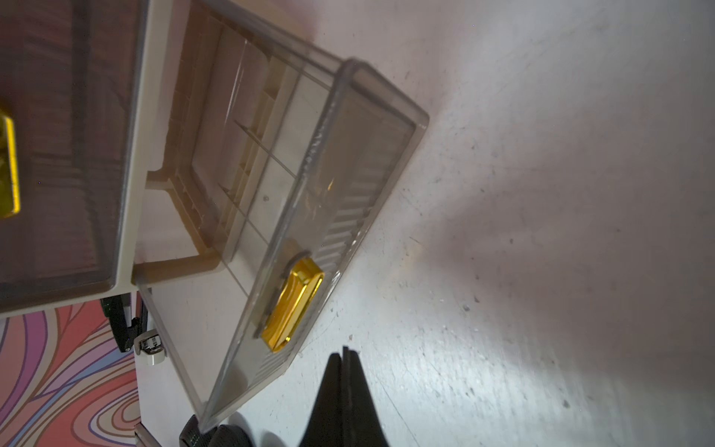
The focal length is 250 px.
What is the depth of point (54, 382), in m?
0.47
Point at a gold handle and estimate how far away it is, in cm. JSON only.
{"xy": [304, 280], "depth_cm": 11.1}
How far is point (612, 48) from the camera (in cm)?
9.0
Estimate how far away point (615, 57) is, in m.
0.09
